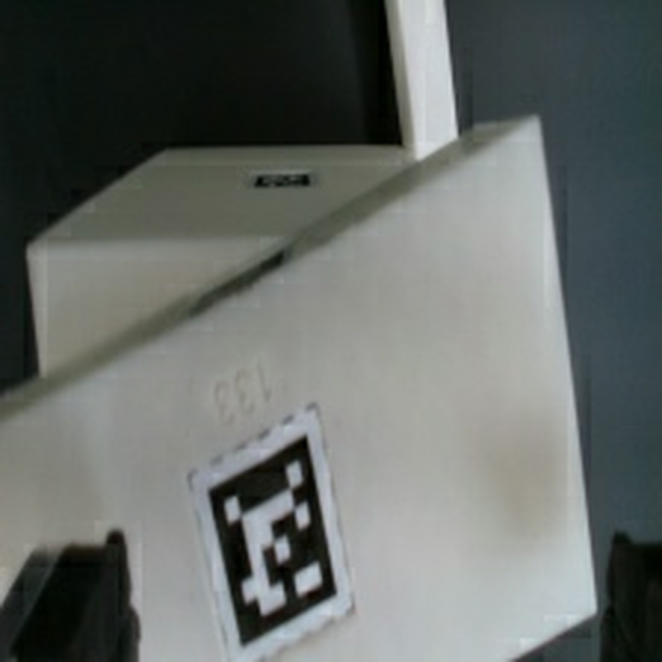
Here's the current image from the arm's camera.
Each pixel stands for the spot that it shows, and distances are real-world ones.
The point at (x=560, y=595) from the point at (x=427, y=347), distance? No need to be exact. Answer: 41 mm
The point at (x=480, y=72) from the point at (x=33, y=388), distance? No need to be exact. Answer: 221 mm
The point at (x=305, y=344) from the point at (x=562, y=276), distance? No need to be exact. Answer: 228 mm
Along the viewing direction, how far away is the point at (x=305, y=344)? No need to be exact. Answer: 84 mm
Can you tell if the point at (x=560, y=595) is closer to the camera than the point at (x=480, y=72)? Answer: yep
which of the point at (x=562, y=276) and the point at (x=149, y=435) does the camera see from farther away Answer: the point at (x=562, y=276)
